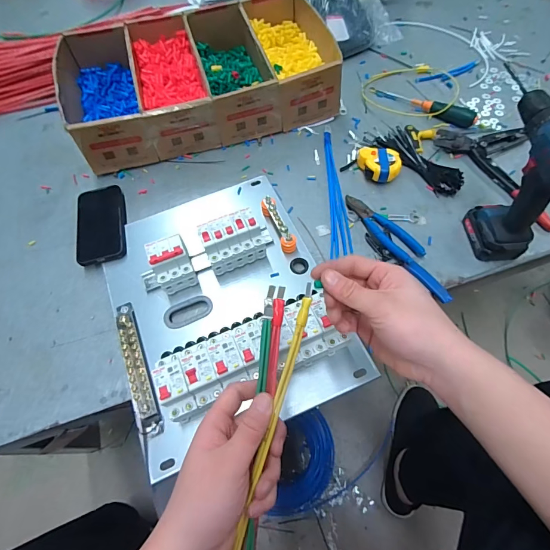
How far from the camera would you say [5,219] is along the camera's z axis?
2.195ft

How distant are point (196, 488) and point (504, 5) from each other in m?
1.338

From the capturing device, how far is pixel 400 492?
0.751 metres

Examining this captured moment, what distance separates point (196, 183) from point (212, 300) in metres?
0.272

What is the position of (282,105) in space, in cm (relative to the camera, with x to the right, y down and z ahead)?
(1.4, -33.3, 68.6)

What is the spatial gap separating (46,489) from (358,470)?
722 mm

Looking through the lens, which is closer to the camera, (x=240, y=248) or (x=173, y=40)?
(x=240, y=248)

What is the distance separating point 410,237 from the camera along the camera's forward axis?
59.4cm

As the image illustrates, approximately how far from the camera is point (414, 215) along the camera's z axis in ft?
2.069

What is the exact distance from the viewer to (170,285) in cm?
54.3

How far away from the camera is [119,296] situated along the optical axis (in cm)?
56.8

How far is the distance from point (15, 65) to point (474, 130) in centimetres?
110.4

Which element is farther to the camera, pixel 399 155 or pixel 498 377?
pixel 399 155

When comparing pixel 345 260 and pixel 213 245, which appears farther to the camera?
pixel 213 245

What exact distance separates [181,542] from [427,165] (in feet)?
2.190

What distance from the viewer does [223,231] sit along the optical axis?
0.533 m

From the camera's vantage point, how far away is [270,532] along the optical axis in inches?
31.20

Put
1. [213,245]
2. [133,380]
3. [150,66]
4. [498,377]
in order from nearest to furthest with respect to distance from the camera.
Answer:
[498,377] → [133,380] → [213,245] → [150,66]

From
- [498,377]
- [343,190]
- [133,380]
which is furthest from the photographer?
[343,190]

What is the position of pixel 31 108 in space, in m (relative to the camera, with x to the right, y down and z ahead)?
(-0.584, -0.401, 0.837)

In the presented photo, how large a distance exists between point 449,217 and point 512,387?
408 mm

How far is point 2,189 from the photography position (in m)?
0.716

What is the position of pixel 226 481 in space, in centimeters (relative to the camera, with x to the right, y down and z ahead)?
(-3.7, 15.8, 27.4)
